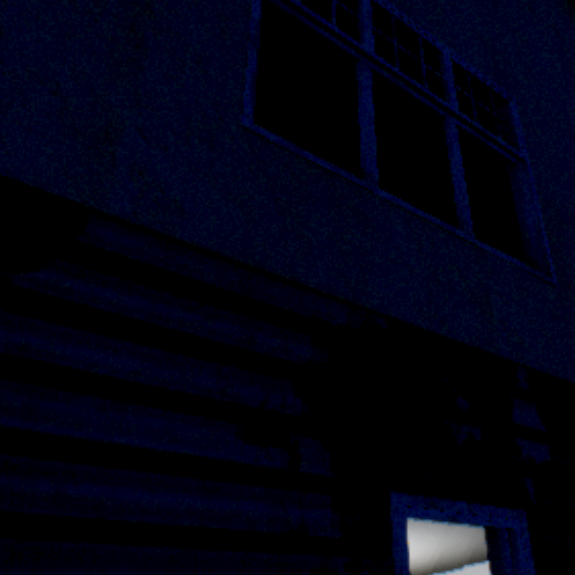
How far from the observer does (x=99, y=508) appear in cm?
235

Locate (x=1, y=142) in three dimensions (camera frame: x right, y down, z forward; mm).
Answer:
(-1053, -563, 2654)

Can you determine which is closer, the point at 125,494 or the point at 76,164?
the point at 125,494

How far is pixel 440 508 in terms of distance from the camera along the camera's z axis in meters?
3.23

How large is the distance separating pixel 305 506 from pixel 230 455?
0.40 m

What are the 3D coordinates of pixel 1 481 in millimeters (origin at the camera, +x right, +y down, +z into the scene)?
(-839, 574, 2225)

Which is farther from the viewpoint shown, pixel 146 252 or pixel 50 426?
pixel 146 252

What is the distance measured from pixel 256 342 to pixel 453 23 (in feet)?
13.7

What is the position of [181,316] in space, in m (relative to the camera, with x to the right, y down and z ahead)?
(-0.41, 0.10, 2.82)

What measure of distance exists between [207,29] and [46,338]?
6.56 feet

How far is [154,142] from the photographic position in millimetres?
3089

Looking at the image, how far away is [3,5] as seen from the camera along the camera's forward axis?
2.90m

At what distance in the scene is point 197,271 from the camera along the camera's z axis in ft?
9.68

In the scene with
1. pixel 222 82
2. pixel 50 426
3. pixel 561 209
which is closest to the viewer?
pixel 50 426

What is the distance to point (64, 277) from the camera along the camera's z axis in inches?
102

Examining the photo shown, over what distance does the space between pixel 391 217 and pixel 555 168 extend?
9.11 ft

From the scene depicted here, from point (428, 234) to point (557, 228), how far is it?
1883 millimetres

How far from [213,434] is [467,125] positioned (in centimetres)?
356

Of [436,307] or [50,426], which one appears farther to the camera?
[436,307]

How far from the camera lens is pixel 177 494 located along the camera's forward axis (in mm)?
2521

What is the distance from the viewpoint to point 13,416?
232 centimetres

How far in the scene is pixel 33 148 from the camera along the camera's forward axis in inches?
107

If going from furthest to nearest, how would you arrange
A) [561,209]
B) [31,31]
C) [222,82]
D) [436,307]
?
[561,209] → [436,307] → [222,82] → [31,31]
